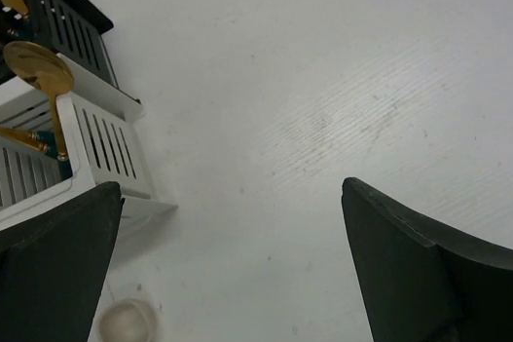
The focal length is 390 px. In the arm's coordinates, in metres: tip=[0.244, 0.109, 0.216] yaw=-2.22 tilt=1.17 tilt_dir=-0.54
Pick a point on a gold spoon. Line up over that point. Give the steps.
Gold spoon: at (35, 63)
Spot straight below the gripper: (299, 221)
Error right in the picture ~ -0.130 m
Error up in the picture ~ 0.085 m
Picture right, in the arm's axes = (cos(yaw), sin(yaw)) = (cos(-2.22), sin(-2.22)) = (-0.605, -0.797)
Picture up, in the arm's axes = (-sin(yaw), cos(yaw)) = (0.797, -0.605)
Move = error right * picture right + error up * picture up = -0.130 * (-0.605, -0.797) + 0.085 * (0.797, -0.605) = (0.146, 0.052) m
Goal = tip + move = (0.244, 0.109) + (0.146, 0.052) = (0.390, 0.161) m
Distance to move = sqrt(0.146**2 + 0.052**2) = 0.155 m
Lined up before moving (within 0.02 m)? 0.155 >= 0.02, so no
